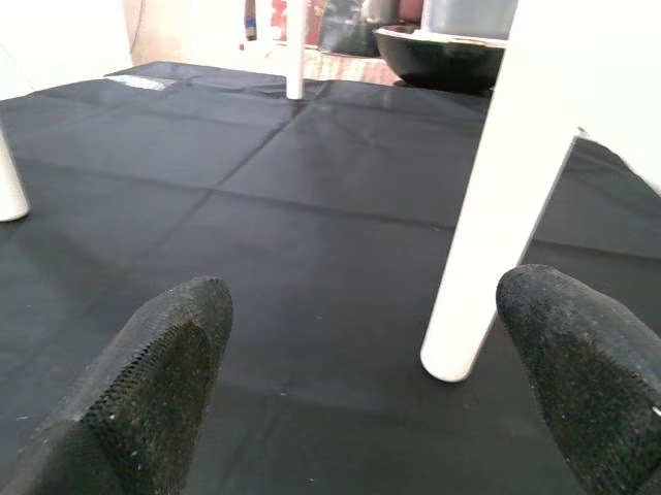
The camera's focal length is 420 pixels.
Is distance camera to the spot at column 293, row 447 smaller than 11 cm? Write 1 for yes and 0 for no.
0
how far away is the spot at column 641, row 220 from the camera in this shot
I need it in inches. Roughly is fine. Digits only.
15
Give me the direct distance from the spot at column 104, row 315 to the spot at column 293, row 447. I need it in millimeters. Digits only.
143
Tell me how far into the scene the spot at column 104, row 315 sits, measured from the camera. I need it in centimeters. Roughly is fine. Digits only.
25
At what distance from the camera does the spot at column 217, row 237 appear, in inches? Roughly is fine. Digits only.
13
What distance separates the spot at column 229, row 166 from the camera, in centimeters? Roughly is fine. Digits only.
45
